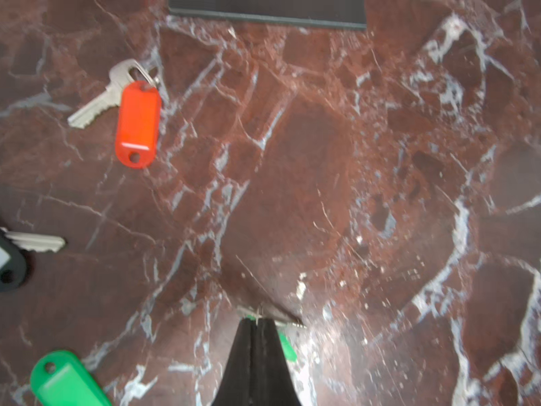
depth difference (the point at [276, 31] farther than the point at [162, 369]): 37 millimetres
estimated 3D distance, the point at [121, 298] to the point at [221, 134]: 108 millimetres
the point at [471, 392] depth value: 169 millimetres
